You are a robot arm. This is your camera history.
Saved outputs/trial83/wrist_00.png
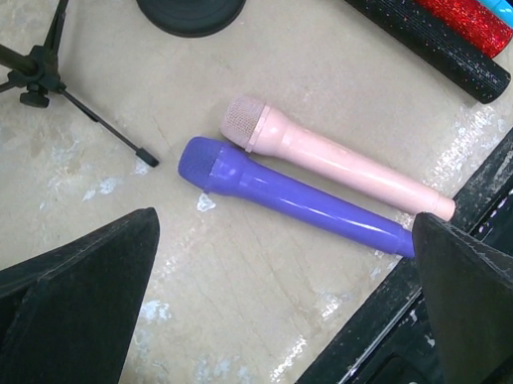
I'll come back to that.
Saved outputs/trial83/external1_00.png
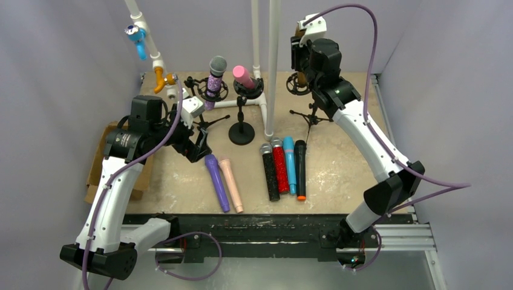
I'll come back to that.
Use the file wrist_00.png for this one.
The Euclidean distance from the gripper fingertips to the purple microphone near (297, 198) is 0.236 m.
